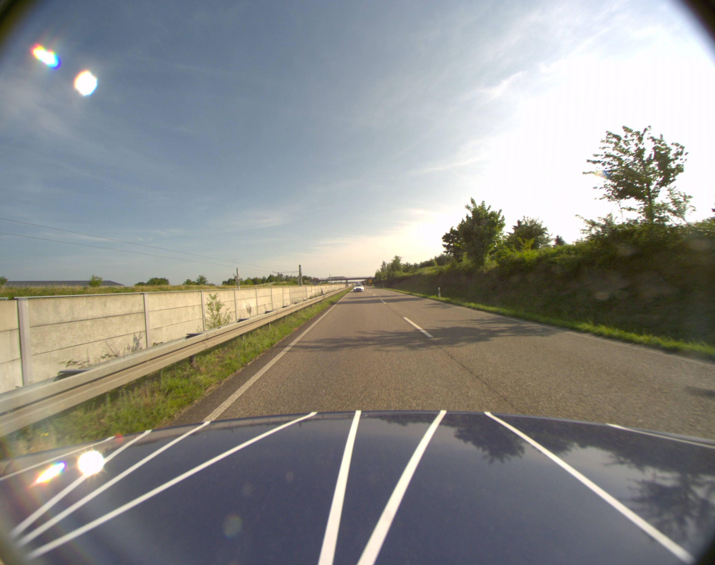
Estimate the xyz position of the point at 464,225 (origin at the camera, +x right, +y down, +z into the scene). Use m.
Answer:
(10.55, -5.94, 25.00)

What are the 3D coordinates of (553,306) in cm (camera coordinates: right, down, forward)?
(910, 98, 1176)

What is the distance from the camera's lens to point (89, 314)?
35.9ft

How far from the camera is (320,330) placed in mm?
9156

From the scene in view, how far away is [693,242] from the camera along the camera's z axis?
8.53 meters

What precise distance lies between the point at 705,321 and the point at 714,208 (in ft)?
170

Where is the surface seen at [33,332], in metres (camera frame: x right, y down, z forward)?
(-11.72, 1.70, 9.04)

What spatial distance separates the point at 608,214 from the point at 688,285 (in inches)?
177

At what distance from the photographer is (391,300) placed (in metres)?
22.3

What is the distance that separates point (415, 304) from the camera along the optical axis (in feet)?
58.3

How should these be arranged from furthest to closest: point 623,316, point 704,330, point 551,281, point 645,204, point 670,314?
point 551,281 > point 645,204 > point 623,316 > point 670,314 > point 704,330

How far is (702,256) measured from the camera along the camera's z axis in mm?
8312

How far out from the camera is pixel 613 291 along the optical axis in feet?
32.9

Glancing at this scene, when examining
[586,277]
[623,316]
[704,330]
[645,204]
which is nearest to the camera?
[704,330]

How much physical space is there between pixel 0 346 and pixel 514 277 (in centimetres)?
2479

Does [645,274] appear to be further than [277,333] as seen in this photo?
Yes

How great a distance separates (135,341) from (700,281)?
23.0 m

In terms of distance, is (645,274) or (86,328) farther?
(86,328)

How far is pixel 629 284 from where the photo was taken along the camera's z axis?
9.80 metres

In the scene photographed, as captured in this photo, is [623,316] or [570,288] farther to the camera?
[570,288]

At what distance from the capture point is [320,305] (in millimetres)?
18425

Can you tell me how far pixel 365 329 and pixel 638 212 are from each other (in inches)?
458

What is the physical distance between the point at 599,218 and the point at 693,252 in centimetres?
317
